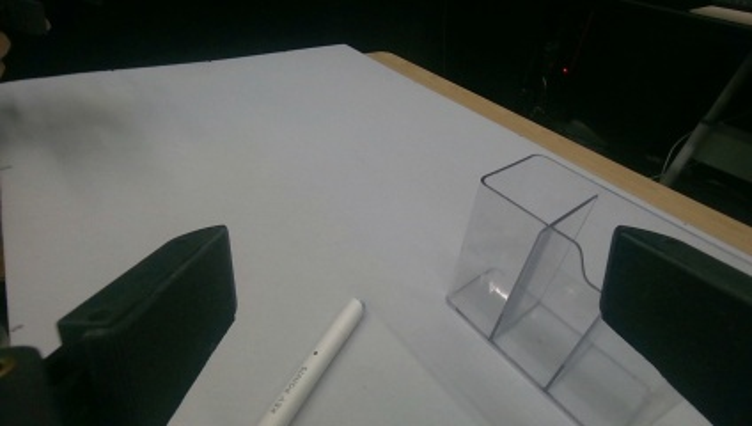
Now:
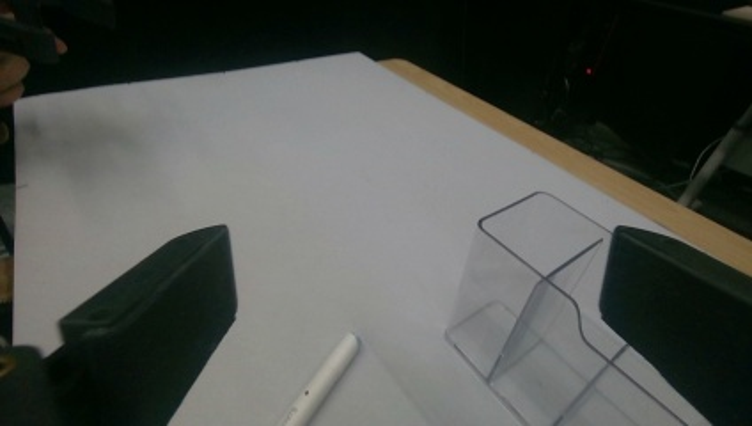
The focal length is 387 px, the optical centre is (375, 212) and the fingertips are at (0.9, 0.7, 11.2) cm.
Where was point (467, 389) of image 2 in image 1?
[470, 348]
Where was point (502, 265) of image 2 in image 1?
[499, 235]
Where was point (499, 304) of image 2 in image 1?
[497, 271]
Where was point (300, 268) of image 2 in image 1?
[300, 243]
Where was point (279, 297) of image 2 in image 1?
[281, 269]
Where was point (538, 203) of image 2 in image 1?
[536, 163]
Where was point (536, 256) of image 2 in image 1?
[539, 207]
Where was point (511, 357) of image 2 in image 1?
[512, 316]
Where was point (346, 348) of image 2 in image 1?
[352, 312]
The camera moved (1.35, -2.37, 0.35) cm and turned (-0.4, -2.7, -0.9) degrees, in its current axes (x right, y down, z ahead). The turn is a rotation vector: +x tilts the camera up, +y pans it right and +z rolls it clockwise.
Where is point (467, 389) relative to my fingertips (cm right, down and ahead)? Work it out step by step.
Same point in image 1: (470, 348)
Lens distortion: small
Without the rotation = (470, 348) rotated by (0.4, 2.7, 0.9) degrees = (487, 348)
Parallax in y = 348 − 389 = -41 px
Pixels from centre = 348 − 212 = 136 px
Depth = (focal length × move down − pixels from centre × move ahead) ÷ parallax = (387 × (-2.37) − 136 × 0.35) ÷ (-41) = (-917.19 − 47.6) ÷ (-41) = -964.79 ÷ (-41) = 23.5 cm
Right of the camera = (x − centre x) × depth ÷ focal length = (467 − 375) × 23.5 ÷ 387 = 5.6 cm
Down from the camera = (y − centre y) × depth ÷ focal length = (389 − 212) × 23.5 ÷ 387 = 10.7 cm
Offset = (right, down, depth) − fingertips = (5.6, 10.7, 23.5) − (0.9, 0.7, 11.2) = (4.7, 10.0, 12.3) cm
Between the fingers? no
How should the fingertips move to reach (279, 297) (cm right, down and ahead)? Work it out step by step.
Same point in image 1: (281, 269)
Lens distortion: small
Without the rotation = (281, 269) rotated by (0.4, 2.7, 0.9) degrees = (299, 264)
Parallax in y = 264 − 297 = -33 px
Pixels from centre = 264 − 212 = 52 px
Depth = (focal length × move down − pixels from centre × move ahead) ÷ parallax = (387 × (-2.37) − 52 × 0.35) ÷ (-33) = (-917.19 − 18.2) ÷ (-33) = -935.39 ÷ (-33) = 28.3 cm
Right of the camera = (x − centre x) × depth ÷ focal length = (279 − 375) × 28.3 ÷ 387 = -7.0 cm
Down from the camera = (y − centre y) × depth ÷ focal length = (297 − 212) × 28.3 ÷ 387 = 6.2 cm
Offset = (right, down, depth) − fingertips = (-7.0, 6.2, 28.3) − (0.9, 0.7, 11.2) = (-7.9, 5.5, 17.1) cm
Between the fingers? no
